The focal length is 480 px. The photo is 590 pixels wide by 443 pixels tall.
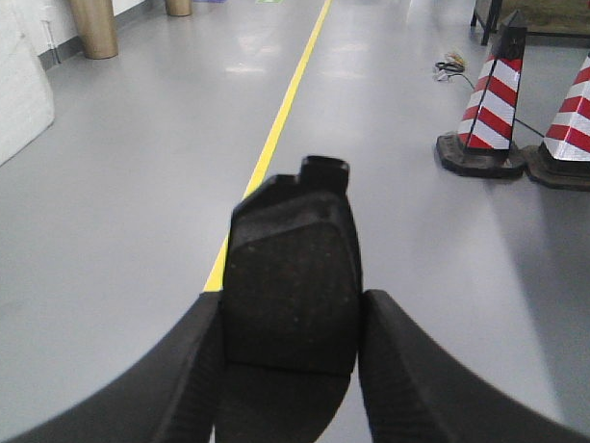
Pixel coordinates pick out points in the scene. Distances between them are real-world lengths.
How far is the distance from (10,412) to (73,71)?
263.2cm

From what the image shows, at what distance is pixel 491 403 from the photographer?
0.263ft

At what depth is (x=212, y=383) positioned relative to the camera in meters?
0.110

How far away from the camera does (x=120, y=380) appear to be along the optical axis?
88 mm

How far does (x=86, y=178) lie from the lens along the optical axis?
2079 millimetres

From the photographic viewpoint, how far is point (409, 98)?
112.60 inches

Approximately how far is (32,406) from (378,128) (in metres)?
1.960

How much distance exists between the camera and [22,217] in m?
1.849

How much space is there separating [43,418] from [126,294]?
0.429 meters

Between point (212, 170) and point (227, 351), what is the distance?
81.22 inches

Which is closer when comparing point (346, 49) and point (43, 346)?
point (43, 346)

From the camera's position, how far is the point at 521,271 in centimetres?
164.3

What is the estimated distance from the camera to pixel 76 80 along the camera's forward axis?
307.3 cm

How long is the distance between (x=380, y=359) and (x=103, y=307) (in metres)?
1.507

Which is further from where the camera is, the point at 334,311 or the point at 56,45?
the point at 56,45

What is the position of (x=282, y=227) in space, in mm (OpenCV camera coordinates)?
(-3, 2, 117)

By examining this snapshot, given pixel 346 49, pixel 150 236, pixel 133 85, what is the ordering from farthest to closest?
pixel 346 49
pixel 133 85
pixel 150 236

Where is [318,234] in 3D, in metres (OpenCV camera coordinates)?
(0.006, 0.003, 0.117)

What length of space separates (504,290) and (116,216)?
4.670ft

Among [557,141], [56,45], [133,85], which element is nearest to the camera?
[557,141]

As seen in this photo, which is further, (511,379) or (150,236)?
(150,236)

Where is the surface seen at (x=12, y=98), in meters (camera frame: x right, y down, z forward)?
(-1.309, -0.571, 2.205)

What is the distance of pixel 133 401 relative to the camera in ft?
0.266
